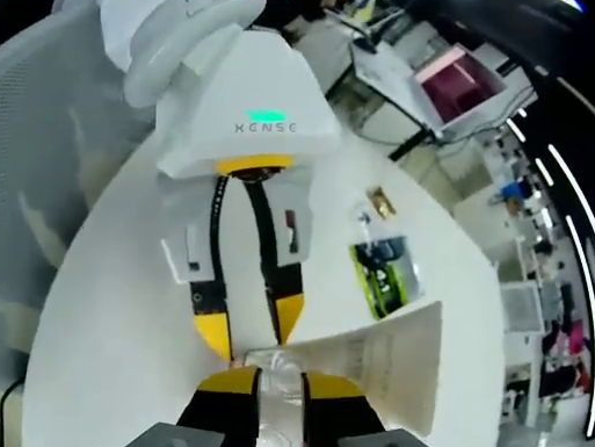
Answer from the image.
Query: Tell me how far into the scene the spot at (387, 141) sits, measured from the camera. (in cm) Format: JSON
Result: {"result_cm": 179.9}
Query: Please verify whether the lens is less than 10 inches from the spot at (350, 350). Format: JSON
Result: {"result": true}
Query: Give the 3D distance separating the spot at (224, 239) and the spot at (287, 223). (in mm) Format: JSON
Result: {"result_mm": 132}
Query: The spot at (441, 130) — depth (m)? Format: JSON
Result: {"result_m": 0.494}
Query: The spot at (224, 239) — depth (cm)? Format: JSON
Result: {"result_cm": 25.7}
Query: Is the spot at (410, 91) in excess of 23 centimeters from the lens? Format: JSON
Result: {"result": true}
